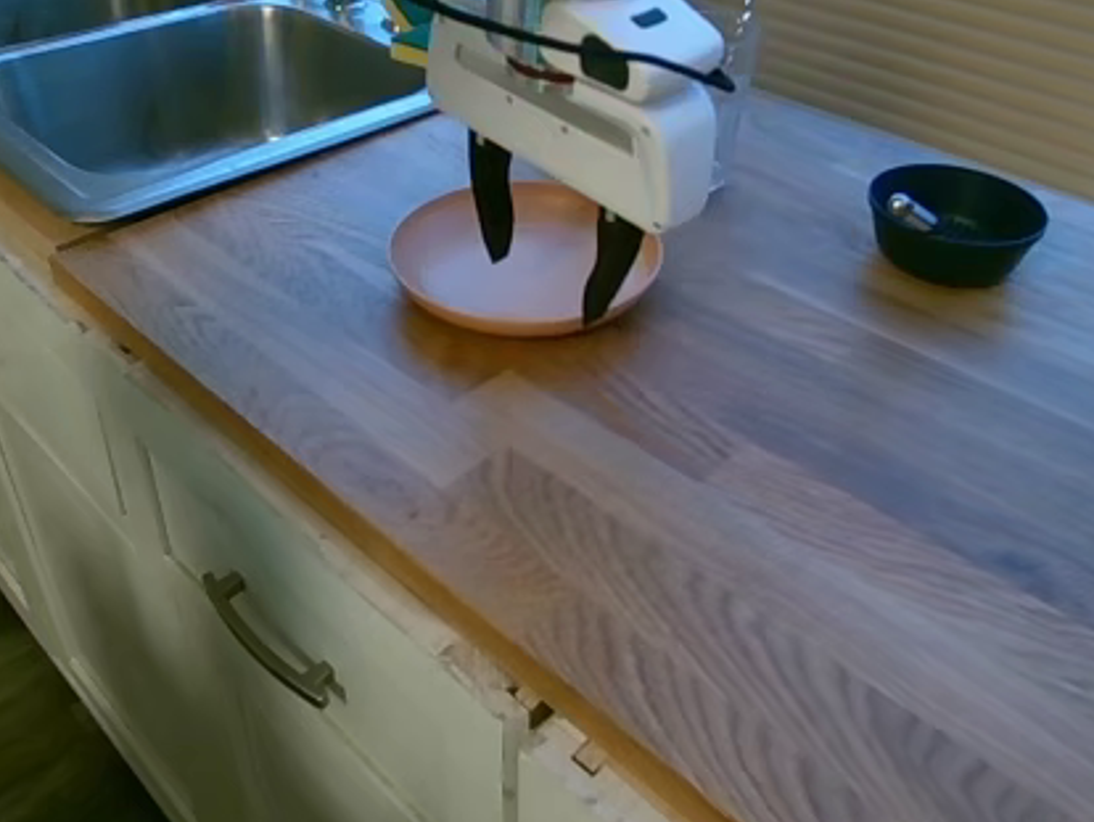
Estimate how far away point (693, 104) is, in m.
0.520
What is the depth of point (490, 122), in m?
0.616
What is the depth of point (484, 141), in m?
0.640
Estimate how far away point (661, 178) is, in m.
0.523
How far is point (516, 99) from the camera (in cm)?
59.0
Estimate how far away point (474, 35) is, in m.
0.596
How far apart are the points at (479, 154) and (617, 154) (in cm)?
12.8
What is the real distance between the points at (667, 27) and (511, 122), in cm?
12.2
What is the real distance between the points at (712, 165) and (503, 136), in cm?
13.3
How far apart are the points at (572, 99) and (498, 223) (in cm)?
13.2
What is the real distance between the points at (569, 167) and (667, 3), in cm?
10.4
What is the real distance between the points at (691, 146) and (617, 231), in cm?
7.8
